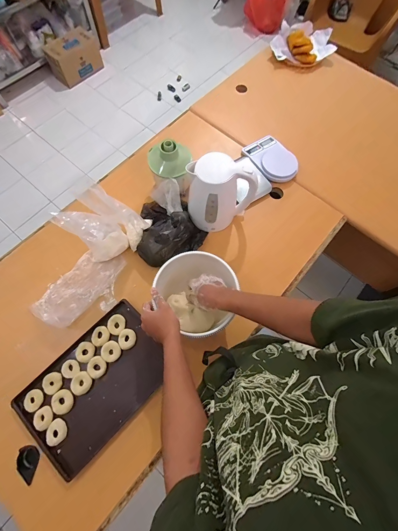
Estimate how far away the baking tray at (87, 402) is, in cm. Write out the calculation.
Edge pixels: (38, 447), (155, 341)
True size ~ 42.4 cm
Size in the image = sqrt((155 - 38)**2 + (447 - 341)**2) = 158 px
Focal length ~ 250 px
Distance from the camera = focal length * true size / size in the image = 250 * 42.4 / 158 = 67.1 cm
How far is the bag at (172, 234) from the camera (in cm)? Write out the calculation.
Edge pixels: (143, 233), (207, 233)
True size ~ 20.3 cm
Size in the image = 207 - 143 = 64 px
Distance from the camera = focal length * true size / size in the image = 250 * 20.3 / 64 = 79.3 cm
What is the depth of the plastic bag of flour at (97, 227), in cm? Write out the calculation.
Edge pixels: (77, 196), (136, 248)
True size ~ 21.4 cm
Size in the image = sqrt((136 - 77)**2 + (248 - 196)**2) = 79 px
Distance from the camera = focal length * true size / size in the image = 250 * 21.4 / 79 = 67.7 cm
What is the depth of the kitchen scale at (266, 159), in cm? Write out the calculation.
Edge pixels: (255, 141), (292, 179)
True size ~ 19.0 cm
Size in the image = sqrt((292 - 255)**2 + (179 - 141)**2) = 53 px
Distance from the camera = focal length * true size / size in the image = 250 * 19.0 / 53 = 89.6 cm
